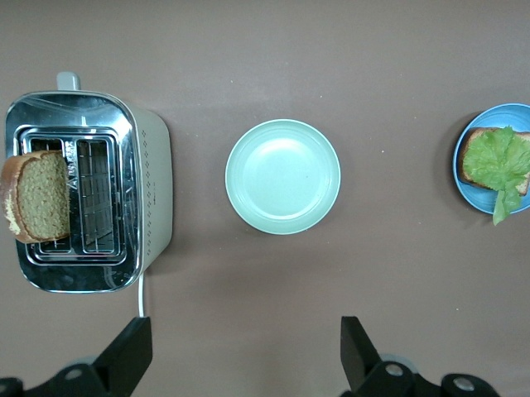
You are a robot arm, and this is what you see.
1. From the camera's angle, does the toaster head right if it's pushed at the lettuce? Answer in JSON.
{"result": "yes"}
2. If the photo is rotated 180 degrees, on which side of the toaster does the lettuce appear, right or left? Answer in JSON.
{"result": "left"}
